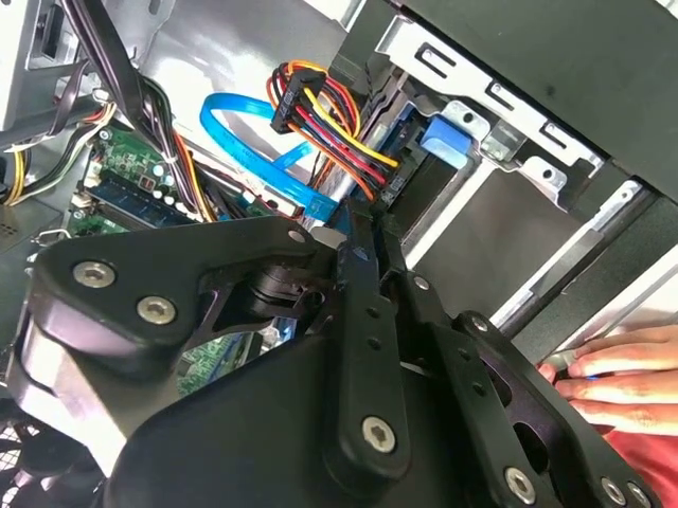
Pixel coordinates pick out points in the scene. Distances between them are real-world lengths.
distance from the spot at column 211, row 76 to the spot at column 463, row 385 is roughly two hundred seventy-seven millimetres
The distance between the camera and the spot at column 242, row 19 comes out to two hundred seventy millimetres.
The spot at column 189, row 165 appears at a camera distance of two hundred forty-six millimetres.
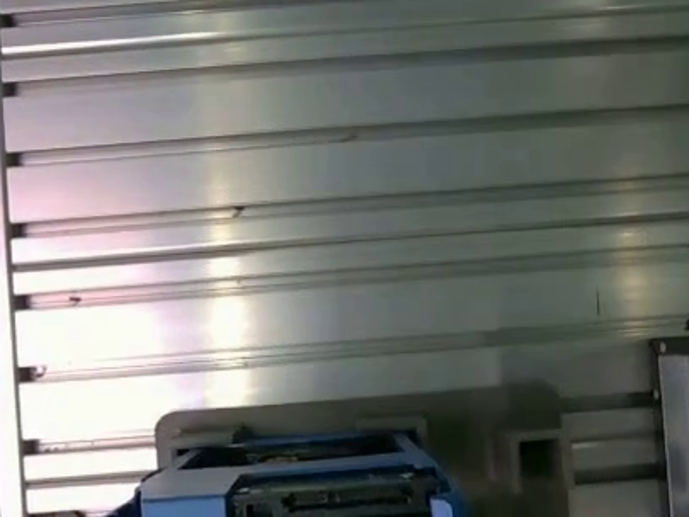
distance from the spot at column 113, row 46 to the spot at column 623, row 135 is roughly two hundred ninety-two millimetres
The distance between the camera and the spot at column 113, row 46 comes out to three hundred ninety millimetres.
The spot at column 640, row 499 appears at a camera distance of three hundred sixty-one millimetres.
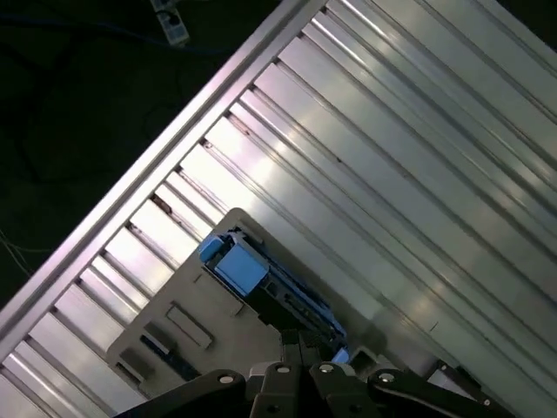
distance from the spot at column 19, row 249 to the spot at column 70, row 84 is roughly six hundred one millimetres
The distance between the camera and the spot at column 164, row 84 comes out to one thousand two hundred one millimetres.
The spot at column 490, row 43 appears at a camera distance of three hundred eighty-three millimetres.
